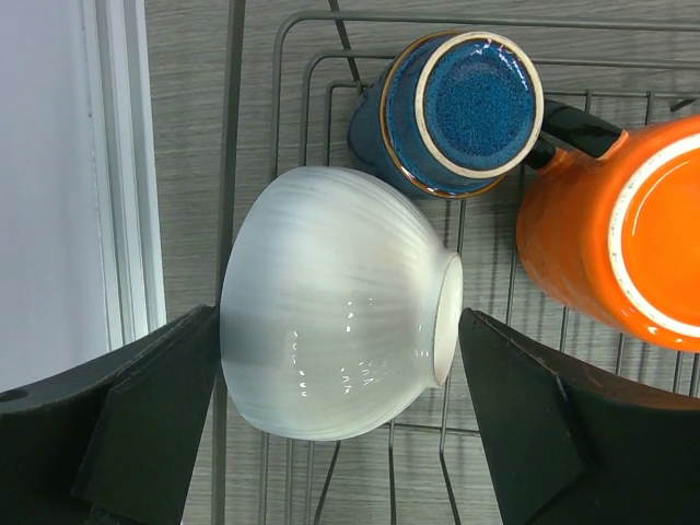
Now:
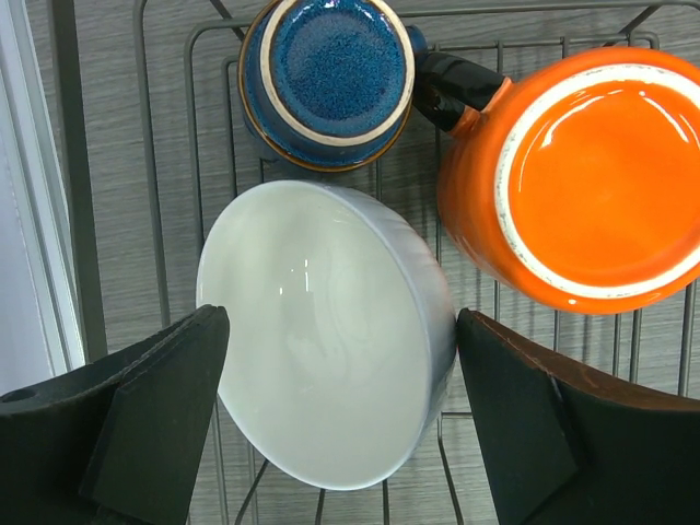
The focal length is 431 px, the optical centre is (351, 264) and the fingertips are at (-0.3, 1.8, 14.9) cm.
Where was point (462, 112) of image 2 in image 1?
[554, 152]
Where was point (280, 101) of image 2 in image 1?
[427, 131]
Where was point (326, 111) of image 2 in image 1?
[462, 144]
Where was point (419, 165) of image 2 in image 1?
[497, 196]
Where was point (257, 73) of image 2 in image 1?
[408, 105]
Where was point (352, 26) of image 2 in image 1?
[494, 72]
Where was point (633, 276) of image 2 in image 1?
out of view
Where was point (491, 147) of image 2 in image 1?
[608, 192]
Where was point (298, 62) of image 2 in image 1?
[445, 99]
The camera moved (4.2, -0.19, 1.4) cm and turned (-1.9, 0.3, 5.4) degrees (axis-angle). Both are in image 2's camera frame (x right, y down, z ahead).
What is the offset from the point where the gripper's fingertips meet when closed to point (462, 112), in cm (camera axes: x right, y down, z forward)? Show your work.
In image 1: (554, 152)
Lens distortion: small
Corrected for the turn = (554, 152) rotated by (1.9, -0.3, -5.4) degrees = (541, 118)
Shift in x = 541 - 462 = 79 px
Pixels from centre = 541 - 351 = 190 px
Depth = (focal length * move right - pixels from centre * move ahead) / shift = (431 * 4.2 - 190 * 1.4) / 79 = (1810.2 - 266) / 79 = 1544.2 / 79 = 19.5 cm
Right of the camera = (x - centre x) * depth / focal length = (462 - 351) * 19.5 / 431 = 5.0 cm
Down from the camera = (y - centre y) * depth / focal length = (112 - 264) * 19.5 / 431 = -6.9 cm
From the fingertips = (right, down, depth) - fingertips = (5.0, -6.9, 19.5) - (-0.3, 1.8, 14.9) = (5.3, -8.7, 4.6) cm
Between the fingers? no
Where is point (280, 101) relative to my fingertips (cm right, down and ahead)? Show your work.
In image 1: (427, 131)
Lens distortion: small
Corrected for the turn = (427, 131) rotated by (1.9, -0.3, -5.4) degrees = (412, 109)
Shift in x = 412 - 280 = 132 px
Pixels from centre = 412 - 351 = 61 px
Depth = (focal length * move right - pixels from centre * move ahead) / shift = (431 * 4.2 - 61 * 1.4) / 132 = (1810.2 - 85.4) / 132 = 1724.8 / 132 = 13.1 cm
Right of the camera = (x - centre x) * depth / focal length = (280 - 351) * 13.1 / 431 = -2.2 cm
Down from the camera = (y - centre y) * depth / focal length = (101 - 264) * 13.1 / 431 = -5.0 cm
From the fingertips = (right, down, depth) - fingertips = (-2.2, -5.0, 13.1) - (-0.3, 1.8, 14.9) = (-1.9, -6.8, -1.8) cm
Between the fingers? no
